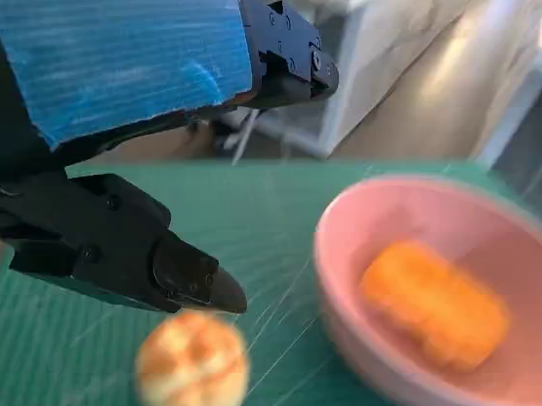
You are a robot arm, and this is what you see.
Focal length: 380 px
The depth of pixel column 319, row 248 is 10.7 in.
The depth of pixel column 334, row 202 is 11.9 in.
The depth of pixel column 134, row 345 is 11.5 in.
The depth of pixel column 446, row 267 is 12.2 in.
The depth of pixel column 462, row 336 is 10.7 in.
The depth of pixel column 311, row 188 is 18.3 in.
